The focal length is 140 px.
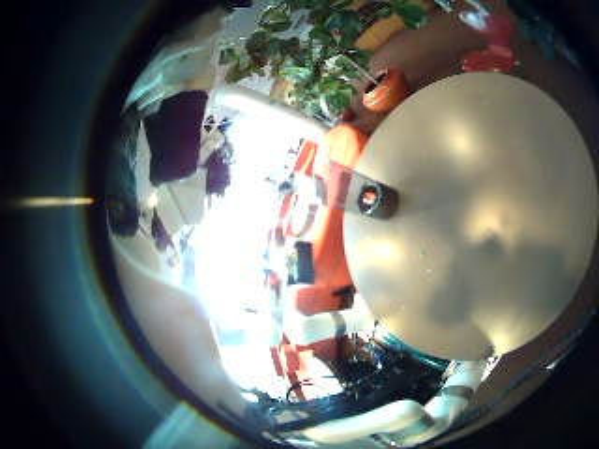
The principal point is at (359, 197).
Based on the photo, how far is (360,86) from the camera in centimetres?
287.5

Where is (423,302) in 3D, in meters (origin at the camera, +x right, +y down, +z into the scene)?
(0.161, 0.261, 0.279)

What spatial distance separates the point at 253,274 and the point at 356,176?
4.622 m

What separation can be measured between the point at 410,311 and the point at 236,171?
17.577ft

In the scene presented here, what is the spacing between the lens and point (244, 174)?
3.735 meters

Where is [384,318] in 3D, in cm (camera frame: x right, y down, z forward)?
(7.7, 37.4, 34.2)

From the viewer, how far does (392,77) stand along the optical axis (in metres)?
1.268

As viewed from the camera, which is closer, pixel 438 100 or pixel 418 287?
pixel 418 287

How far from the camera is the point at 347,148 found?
5.455 ft

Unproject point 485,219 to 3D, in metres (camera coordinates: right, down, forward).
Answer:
(0.271, 0.048, 0.234)

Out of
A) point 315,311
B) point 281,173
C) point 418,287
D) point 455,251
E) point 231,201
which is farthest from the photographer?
point 281,173

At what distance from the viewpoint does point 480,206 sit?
251mm

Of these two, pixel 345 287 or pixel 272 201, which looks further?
pixel 272 201

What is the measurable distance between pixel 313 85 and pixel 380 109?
3.577ft

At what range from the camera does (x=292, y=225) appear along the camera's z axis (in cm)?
238.6

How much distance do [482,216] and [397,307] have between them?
326 millimetres

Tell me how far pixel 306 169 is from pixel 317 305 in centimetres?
272.4

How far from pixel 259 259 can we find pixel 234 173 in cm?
282.4

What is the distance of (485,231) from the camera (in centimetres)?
22.8

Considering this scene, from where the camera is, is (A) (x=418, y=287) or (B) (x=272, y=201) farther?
(B) (x=272, y=201)

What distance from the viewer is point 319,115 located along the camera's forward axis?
3445 millimetres

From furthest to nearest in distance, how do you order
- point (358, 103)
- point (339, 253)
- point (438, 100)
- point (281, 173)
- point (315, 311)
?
1. point (281, 173)
2. point (358, 103)
3. point (315, 311)
4. point (339, 253)
5. point (438, 100)

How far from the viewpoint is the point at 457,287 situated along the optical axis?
0.770 feet
